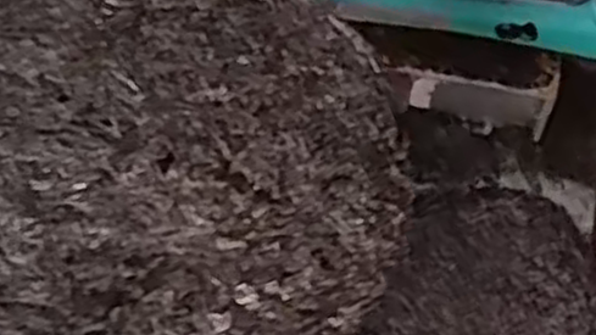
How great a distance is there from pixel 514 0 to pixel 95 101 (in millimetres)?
307

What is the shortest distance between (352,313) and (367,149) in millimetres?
72

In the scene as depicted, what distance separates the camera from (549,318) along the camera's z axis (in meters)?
0.671

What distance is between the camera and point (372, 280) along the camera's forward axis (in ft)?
1.297

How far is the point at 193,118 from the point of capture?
0.391 meters

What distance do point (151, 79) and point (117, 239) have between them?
2.64 inches

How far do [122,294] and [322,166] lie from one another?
0.323 feet

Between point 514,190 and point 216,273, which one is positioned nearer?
point 216,273

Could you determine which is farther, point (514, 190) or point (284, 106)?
point (514, 190)

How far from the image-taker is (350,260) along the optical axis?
1.295 feet

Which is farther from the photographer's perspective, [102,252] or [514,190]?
[514,190]

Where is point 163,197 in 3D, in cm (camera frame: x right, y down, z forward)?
(-5.3, 1.2, 38.1)

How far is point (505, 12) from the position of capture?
0.595 m

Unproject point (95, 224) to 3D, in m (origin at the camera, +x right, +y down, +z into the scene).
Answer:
(-0.078, 0.022, 0.371)

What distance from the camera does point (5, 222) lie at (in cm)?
36.0

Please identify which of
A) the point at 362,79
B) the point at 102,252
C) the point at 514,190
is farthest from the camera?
the point at 514,190

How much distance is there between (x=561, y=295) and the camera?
2.216 feet

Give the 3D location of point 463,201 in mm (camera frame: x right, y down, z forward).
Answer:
(124, 25, 701)

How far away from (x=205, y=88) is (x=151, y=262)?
0.076 meters

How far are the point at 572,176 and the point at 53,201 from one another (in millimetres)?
487

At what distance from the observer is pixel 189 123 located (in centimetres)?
39.0

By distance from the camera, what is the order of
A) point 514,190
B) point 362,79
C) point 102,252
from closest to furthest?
point 102,252
point 362,79
point 514,190

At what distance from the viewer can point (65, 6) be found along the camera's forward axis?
38.7cm
